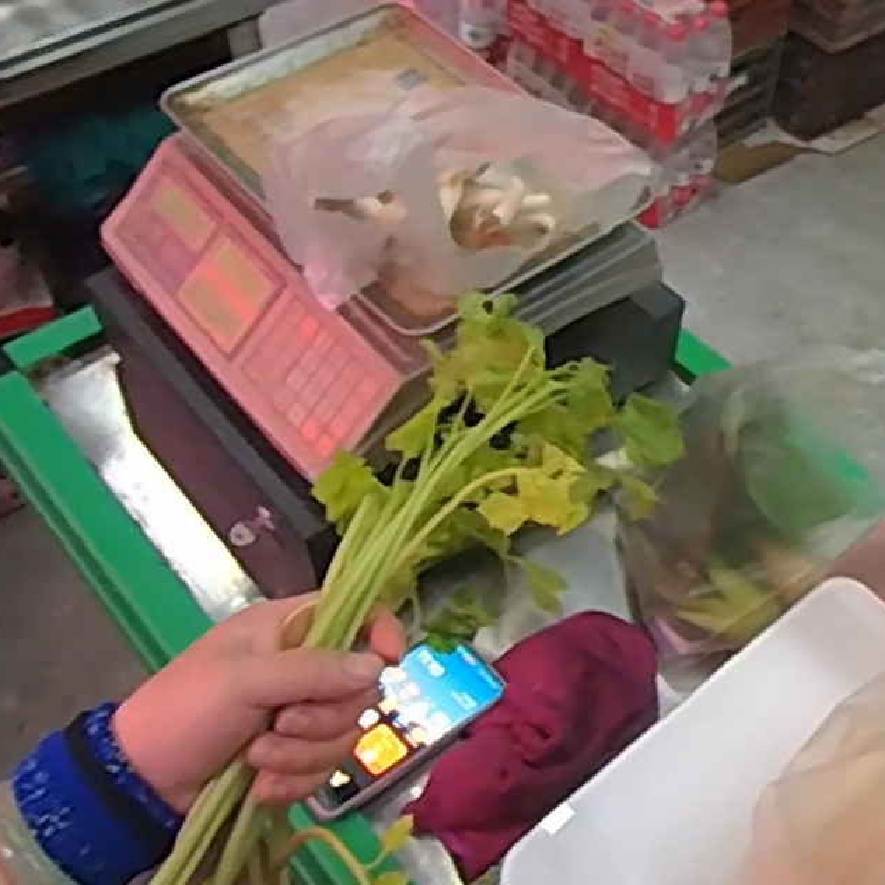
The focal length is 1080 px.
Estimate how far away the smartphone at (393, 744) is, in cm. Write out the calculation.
Edge pixels: (306, 804), (477, 653)
Physical size across the line of sight ≈ 16.1 cm
Size in pixels = √((477 - 306)² + (804 - 653)²) = 228 px
Distance = focal length × physical size / size in pixels = 1080 × 16.1 / 228 = 76.3 cm
